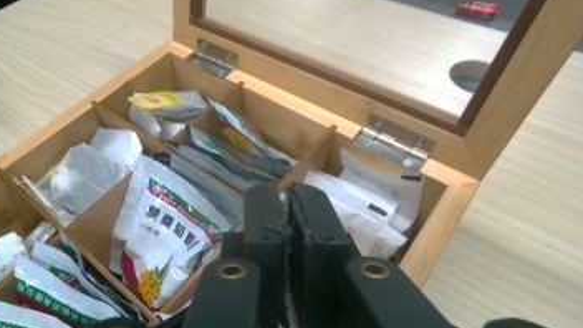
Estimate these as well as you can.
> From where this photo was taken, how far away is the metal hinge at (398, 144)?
roughly 19.6 centimeters
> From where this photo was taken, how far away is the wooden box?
roughly 21.7 centimeters
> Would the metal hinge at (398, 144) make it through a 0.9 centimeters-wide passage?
no
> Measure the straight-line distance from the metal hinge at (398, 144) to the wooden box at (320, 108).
roughly 5.0 centimeters
